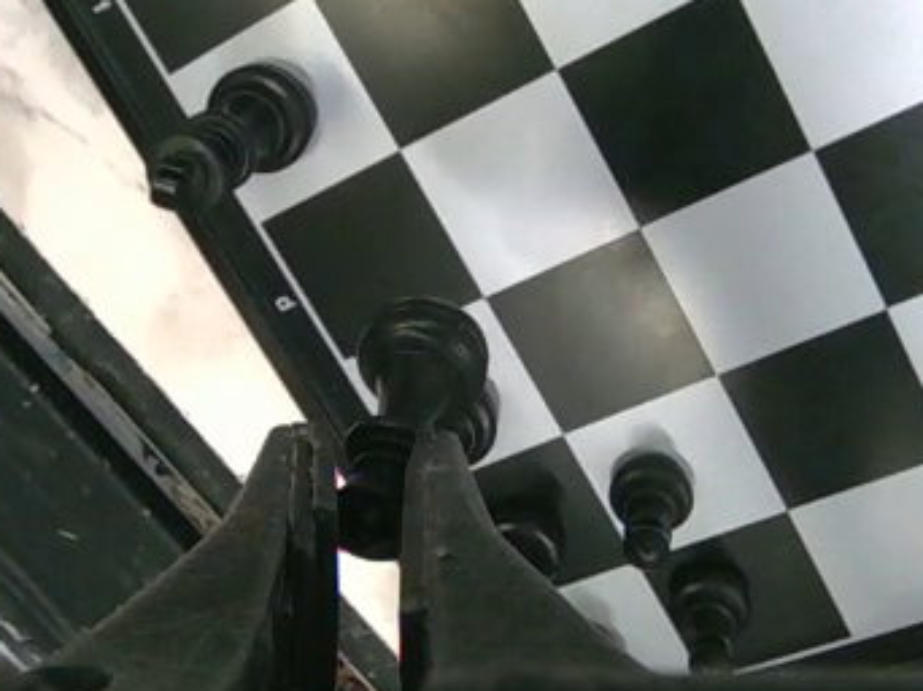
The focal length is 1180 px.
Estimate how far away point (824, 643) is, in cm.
23.1
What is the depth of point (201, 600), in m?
0.089
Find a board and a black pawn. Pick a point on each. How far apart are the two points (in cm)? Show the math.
Board: pixel (913, 12), depth ≈ 18.2 cm
Black pawn: pixel (649, 489), depth ≈ 22.1 cm
Gap in the image plane ≈ 8.7 cm
Depth gap = 22.1 - 18.2 = 3.9 cm
Total distance = sqrt(gap in the image plane^2 + depth gap^2) = sqrt(8.7^2 + 3.9^2) = 9.5 cm
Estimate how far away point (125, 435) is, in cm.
27.8
